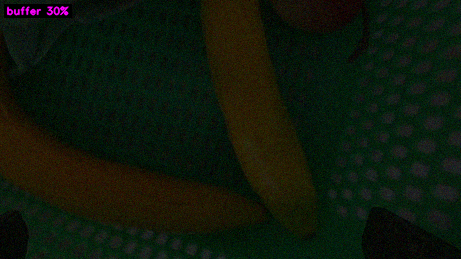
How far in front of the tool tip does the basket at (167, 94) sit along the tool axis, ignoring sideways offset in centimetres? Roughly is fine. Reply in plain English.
Still 10 cm.
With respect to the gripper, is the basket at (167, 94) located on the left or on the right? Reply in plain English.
Left, judging by the image.
